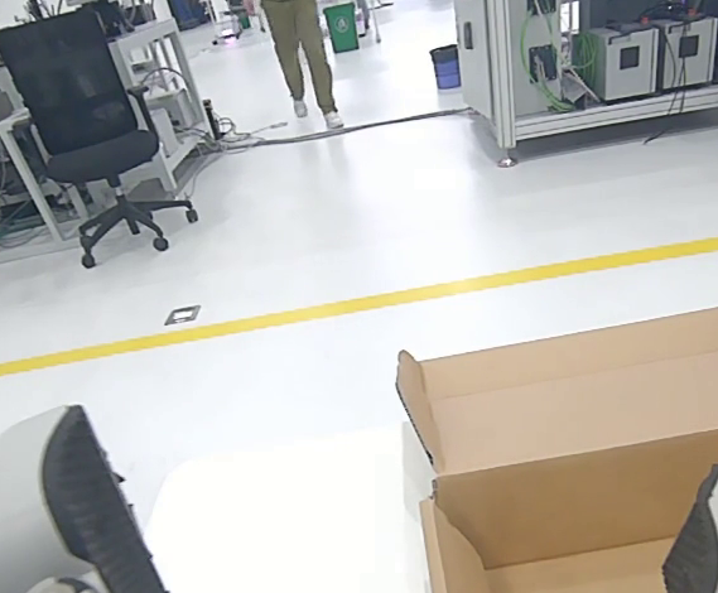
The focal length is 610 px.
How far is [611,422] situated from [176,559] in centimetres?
30.8

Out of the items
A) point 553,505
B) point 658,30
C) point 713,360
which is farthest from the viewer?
point 658,30

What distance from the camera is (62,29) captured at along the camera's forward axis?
3.20m

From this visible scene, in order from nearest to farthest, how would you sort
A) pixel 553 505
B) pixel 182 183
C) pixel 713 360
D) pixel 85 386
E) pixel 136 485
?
1. pixel 553 505
2. pixel 713 360
3. pixel 136 485
4. pixel 85 386
5. pixel 182 183

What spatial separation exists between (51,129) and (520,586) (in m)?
3.49

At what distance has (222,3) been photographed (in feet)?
23.00

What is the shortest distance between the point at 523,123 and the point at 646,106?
0.60 metres

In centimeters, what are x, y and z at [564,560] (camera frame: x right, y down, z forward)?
(12.2, 15.3, 32.8)

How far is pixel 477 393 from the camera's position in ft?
1.76

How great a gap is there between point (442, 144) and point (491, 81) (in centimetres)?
59.7

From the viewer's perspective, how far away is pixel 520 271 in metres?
2.25

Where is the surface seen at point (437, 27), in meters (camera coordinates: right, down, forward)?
(0.702, -2.346, 5.914)

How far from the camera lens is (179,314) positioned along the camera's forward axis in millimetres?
2528

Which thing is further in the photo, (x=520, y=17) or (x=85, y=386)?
(x=520, y=17)

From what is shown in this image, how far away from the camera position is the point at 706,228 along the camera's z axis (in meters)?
2.26

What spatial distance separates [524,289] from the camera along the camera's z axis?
83.66 inches

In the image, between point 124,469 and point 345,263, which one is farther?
point 345,263

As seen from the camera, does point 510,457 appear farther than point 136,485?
No

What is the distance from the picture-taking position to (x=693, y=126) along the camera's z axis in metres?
3.14

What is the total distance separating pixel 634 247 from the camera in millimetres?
2238

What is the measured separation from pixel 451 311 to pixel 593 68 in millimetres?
1760

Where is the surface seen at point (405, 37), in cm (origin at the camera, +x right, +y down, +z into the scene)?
(42.4, -226.0, 592.9)

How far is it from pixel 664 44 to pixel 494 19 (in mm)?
845
